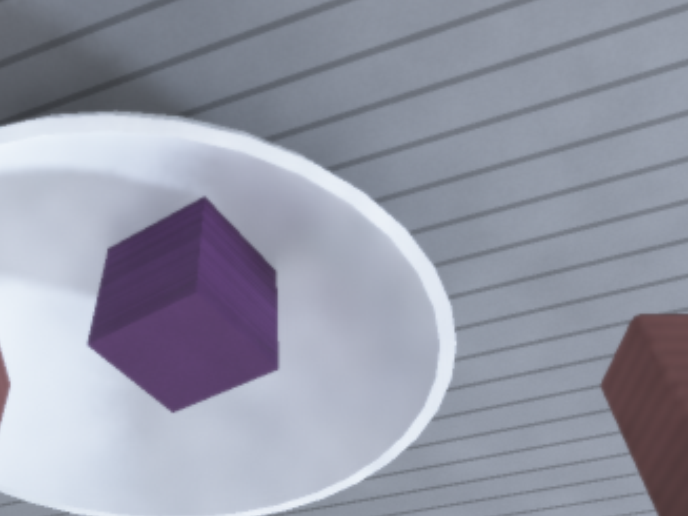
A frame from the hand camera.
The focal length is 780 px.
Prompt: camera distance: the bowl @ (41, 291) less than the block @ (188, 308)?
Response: No

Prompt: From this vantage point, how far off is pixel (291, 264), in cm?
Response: 17.0

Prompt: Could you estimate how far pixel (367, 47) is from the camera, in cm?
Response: 13.8

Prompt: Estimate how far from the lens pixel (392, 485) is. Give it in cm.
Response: 24.4

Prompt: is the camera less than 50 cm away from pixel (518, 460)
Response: Yes

